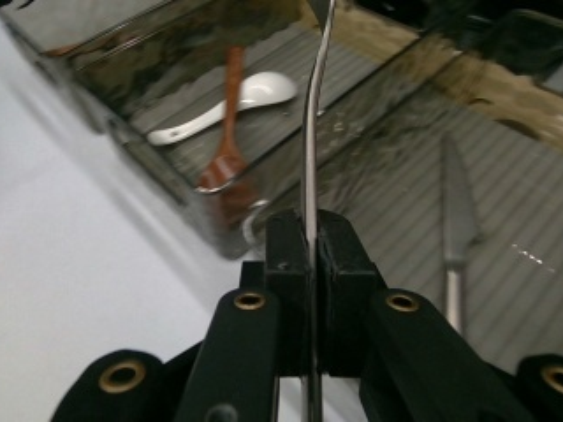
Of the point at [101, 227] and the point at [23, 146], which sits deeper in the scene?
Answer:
The point at [23, 146] sits farther back.
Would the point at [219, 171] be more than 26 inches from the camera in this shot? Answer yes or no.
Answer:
no
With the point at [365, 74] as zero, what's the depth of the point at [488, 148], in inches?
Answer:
Roughly -2.4 inches.
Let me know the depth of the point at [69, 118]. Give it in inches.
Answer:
Roughly 13.5 inches.
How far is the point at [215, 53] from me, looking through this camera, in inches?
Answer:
Looks like 14.1 inches.
